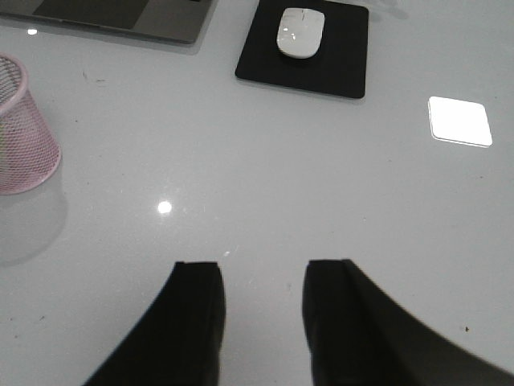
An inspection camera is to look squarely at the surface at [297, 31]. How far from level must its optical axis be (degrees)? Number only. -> 84
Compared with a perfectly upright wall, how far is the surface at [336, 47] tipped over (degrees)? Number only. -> 89
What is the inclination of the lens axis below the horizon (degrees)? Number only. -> 55
